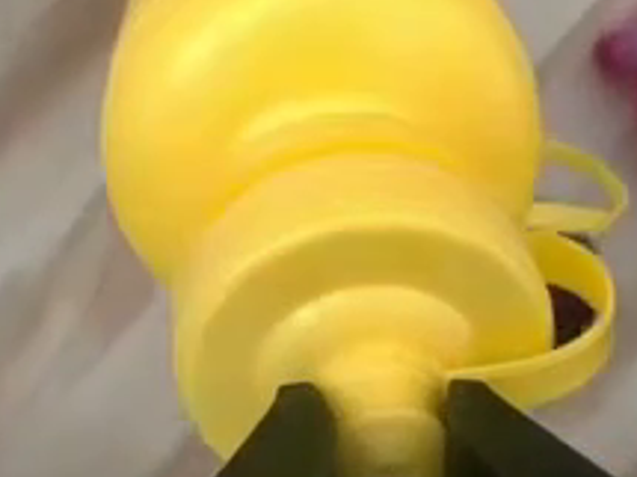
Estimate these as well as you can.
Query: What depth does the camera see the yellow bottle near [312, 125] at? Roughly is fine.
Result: 13 centimetres
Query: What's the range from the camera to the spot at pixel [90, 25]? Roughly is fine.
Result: 29 centimetres
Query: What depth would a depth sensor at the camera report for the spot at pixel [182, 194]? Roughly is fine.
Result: 14 centimetres
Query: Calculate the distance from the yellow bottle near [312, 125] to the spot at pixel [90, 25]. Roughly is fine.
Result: 18 centimetres
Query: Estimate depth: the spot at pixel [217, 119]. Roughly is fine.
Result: 14 centimetres
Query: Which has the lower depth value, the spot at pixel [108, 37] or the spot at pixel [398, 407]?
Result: The spot at pixel [398, 407]
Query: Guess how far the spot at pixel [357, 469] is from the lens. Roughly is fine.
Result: 10 centimetres
